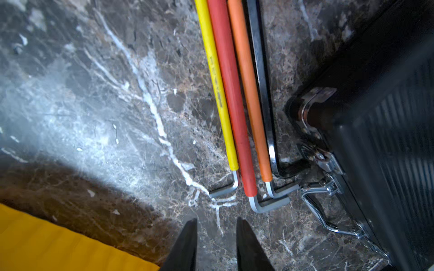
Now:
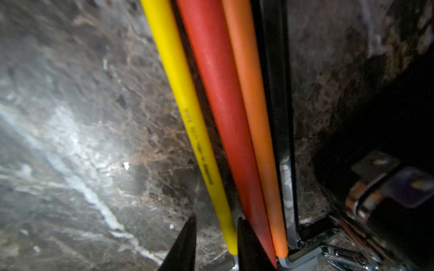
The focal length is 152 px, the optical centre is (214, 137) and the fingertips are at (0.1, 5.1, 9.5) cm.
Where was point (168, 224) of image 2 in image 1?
[192, 140]
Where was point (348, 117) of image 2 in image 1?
[305, 78]
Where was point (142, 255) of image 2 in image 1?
[173, 162]
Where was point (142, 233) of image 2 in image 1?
[176, 143]
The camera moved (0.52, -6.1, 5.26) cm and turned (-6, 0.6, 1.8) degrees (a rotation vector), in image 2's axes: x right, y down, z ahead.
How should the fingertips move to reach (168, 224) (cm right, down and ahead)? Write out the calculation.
Match in image 1: (192, 140)
Lens distortion: small
Corrected for the turn = (192, 140) rotated by (6, -0.6, -1.8) degrees = (190, 125)
Parallax in y = 125 - 224 = -99 px
Pixels from centre = 125 - 137 = -12 px
Depth = (focal length · move down - pixels from centre · move ahead) / parallax = (152 · (-6.1) - (-12) · 5.26) / (-99) = (-927.2 - (-63.12)) / (-99) = -864.08 / (-99) = 8.7 cm
Right of the camera ≈ -2.6 cm
Down from the camera ≈ 4.7 cm
From the fingertips = (right, down, depth) - fingertips = (-2.6, 4.7, 8.7) - (0.1, 5.1, 9.5) = (-2.7, -0.4, -0.8) cm
Would the fingertips close on that exact spot? maybe
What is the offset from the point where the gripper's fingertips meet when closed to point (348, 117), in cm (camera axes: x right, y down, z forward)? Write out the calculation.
Match in image 1: (305, 78)
Lens distortion: small, but non-square pixels can throw off triangulation
Depth by eye ≈ 9.2 cm
Right of the camera = (x - centre x) · depth / focal length = (348 - 214) · 9.2 / 152 = 8.1 cm
Down from the camera = (y - centre y) · depth / focal length = (117 - 137) · 9.2 / 152 = -1.2 cm
From the fingertips = (right, down, depth) - fingertips = (8.1, -1.2, 9.2) - (0.1, 5.1, 9.5) = (8.0, -6.3, -0.3) cm
Would the fingertips close on that exact spot? no
